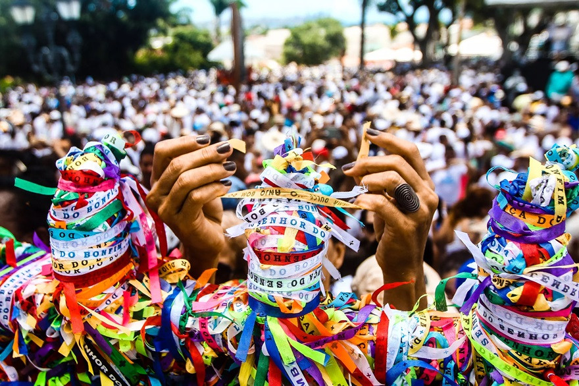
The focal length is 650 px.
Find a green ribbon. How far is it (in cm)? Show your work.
Location: (33, 187)
Edges: (14, 182), (55, 192)
Size in pixels = √((55 - 14)² + (192 - 182)²) = 42 px
Actual size ≈ 4.8 cm
Distance = focal length · actual size / size in pixels = 650 · 4.8 / 42 = 74.3 cm
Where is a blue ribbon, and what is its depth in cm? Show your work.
Location: (246, 337)
Edges: (240, 360), (251, 298)
Size in pixels = √((251 - 240)² + (360 - 298)²) = 63 px
Actual size ≈ 6.3 cm
Distance = focal length · actual size / size in pixels = 650 · 6.3 / 63 = 65.0 cm
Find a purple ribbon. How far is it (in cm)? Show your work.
Location: (345, 332)
Edges: (310, 348), (375, 306)
Size in pixels = √((375 - 310)² + (348 - 306)²) = 77 px
Actual size ≈ 7.7 cm
Distance = focal length · actual size / size in pixels = 650 · 7.7 / 77 = 65.0 cm
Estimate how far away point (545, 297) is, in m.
0.594
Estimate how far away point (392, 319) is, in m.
0.678
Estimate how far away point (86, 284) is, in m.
0.702
